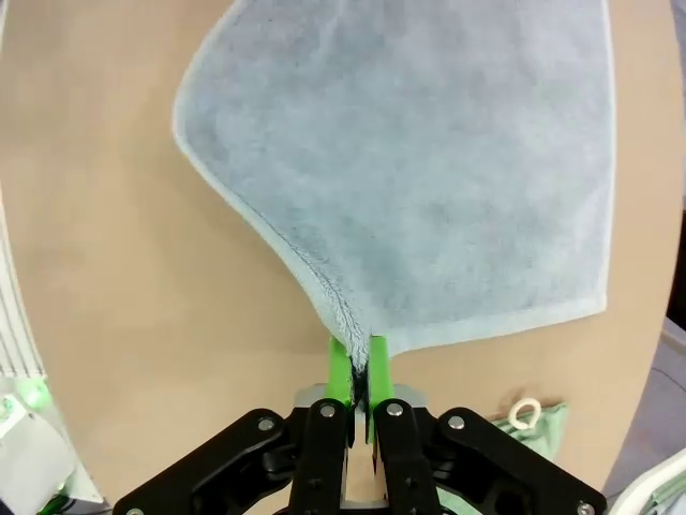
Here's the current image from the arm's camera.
point (490, 284) or point (653, 388) nearer to camera
Answer in JSON.

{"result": "point (490, 284)"}

Tell me by how much point (207, 290) is farther from the camera than point (258, 45). (in metres) Answer in JSON.

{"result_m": 0.045}

Is point (453, 388) nearer than 0.6 m to the camera or not? Answer in JSON.

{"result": true}

Calculate the distance from point (490, 284) to point (258, 45). (in metres) Answer in JSON.

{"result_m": 0.223}

